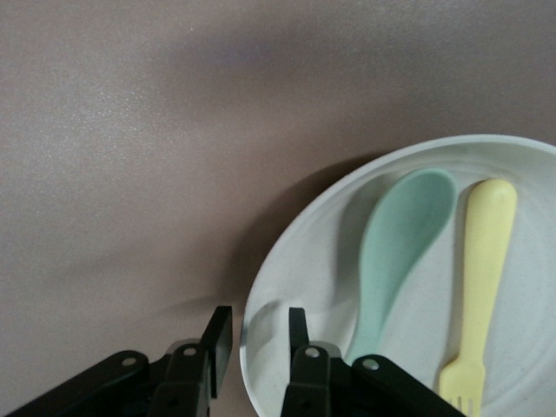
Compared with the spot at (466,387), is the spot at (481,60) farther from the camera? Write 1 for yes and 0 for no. 0
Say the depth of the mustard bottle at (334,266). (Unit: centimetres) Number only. Not in this picture.
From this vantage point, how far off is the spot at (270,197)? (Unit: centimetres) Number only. 15.9
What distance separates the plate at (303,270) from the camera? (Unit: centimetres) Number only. 16.9
